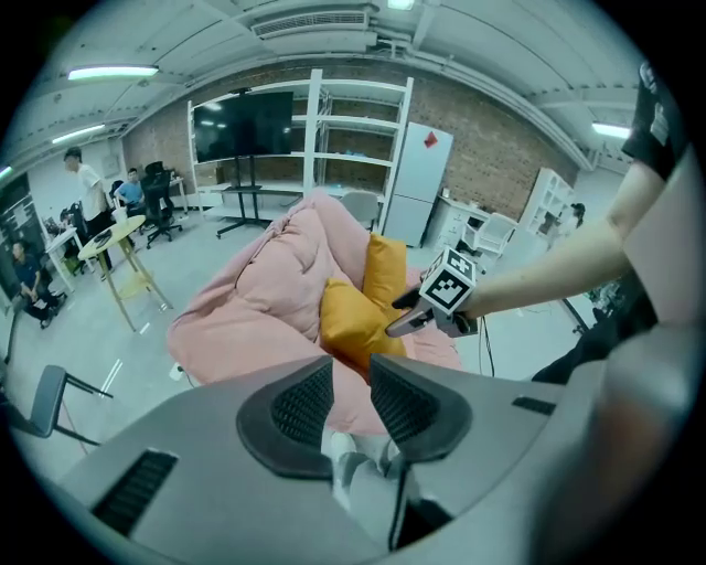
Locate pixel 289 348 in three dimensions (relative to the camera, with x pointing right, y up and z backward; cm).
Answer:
(-6.9, -8.3, -17.8)

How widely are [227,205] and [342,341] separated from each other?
130.95 inches

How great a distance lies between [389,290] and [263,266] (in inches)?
16.21

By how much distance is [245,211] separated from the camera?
2.30 meters

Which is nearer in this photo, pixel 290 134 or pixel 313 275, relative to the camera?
pixel 313 275

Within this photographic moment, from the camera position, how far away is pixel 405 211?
6.265 ft

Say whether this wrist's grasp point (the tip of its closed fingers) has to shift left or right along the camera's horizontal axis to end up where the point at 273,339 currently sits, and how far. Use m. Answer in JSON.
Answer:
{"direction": "left", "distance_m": 0.093}

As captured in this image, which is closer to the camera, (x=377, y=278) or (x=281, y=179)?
(x=377, y=278)

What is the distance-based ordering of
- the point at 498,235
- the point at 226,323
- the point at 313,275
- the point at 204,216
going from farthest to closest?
1. the point at 204,216
2. the point at 498,235
3. the point at 313,275
4. the point at 226,323

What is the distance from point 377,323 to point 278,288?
0.23 m

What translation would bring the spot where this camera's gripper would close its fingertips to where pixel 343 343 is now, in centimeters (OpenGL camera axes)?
(-1.8, -7.7, -19.7)

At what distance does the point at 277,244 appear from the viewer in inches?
11.33

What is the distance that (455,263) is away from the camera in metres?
0.24

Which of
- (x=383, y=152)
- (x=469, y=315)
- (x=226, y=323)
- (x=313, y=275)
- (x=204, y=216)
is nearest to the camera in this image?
(x=226, y=323)

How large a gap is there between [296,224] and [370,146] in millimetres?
2329

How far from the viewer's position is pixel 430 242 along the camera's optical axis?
7.625 ft

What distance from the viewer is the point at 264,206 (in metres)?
2.41

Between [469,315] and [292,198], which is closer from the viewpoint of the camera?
[469,315]

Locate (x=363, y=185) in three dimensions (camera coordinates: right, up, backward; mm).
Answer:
(216, 1355, -2302)

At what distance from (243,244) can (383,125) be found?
2.06 meters

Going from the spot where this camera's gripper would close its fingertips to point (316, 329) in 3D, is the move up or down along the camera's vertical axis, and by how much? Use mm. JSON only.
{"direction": "down", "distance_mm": 54}

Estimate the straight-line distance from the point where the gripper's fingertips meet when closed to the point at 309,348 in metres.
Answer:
0.13

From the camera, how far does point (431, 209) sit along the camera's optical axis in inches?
90.31

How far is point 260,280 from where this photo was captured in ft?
0.74

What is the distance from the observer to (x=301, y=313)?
286 mm

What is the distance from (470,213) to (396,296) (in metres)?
2.13

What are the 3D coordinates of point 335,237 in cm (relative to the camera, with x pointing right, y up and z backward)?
(-4.5, 13.3, -56.1)
